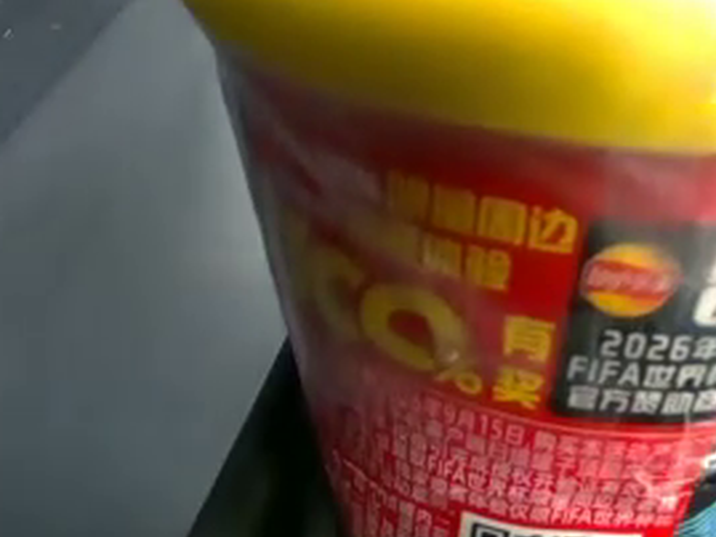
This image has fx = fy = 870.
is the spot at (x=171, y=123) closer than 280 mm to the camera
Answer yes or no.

No

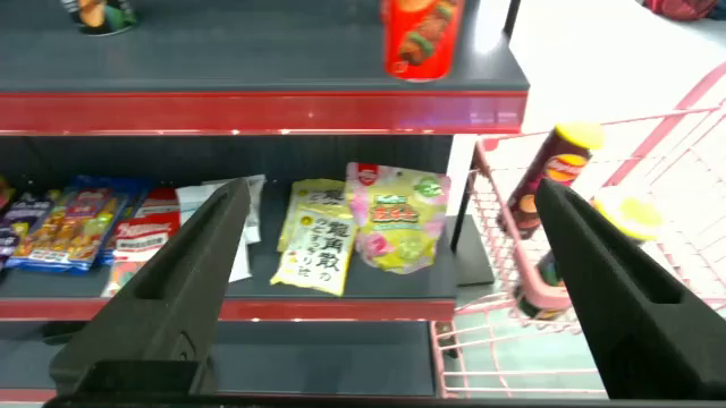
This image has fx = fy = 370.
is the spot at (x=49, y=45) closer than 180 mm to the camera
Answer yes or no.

No

